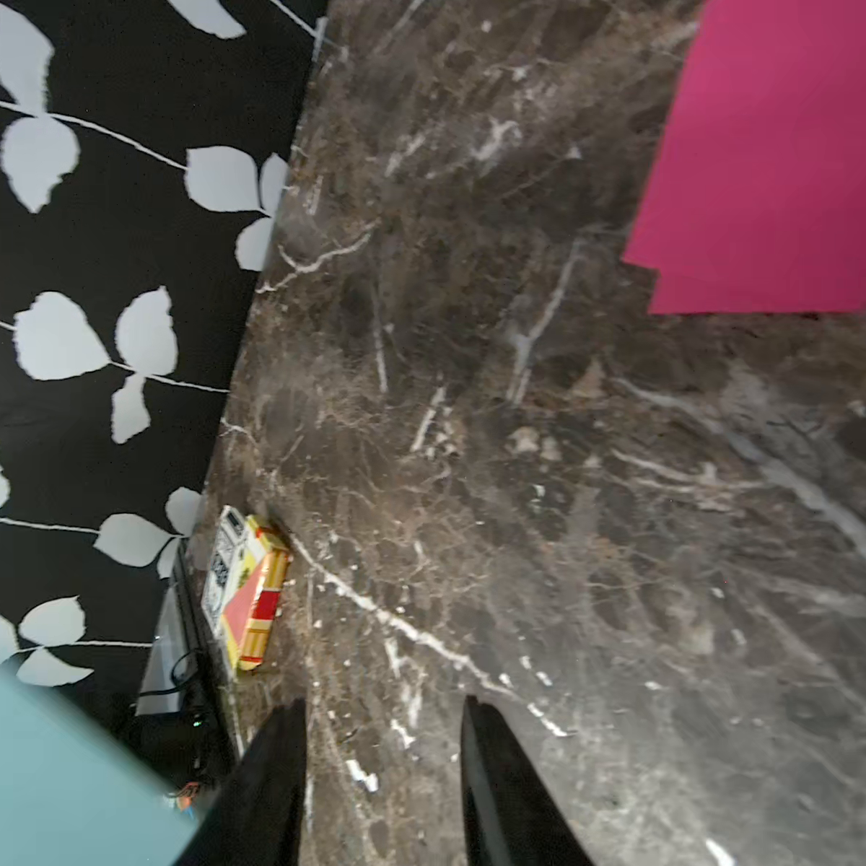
the pink paper at (812, 82) axial distance ahead of gripper (cm) = 11.1
left/right shift for the pink paper at (812, 82) (cm) = 12.8 right
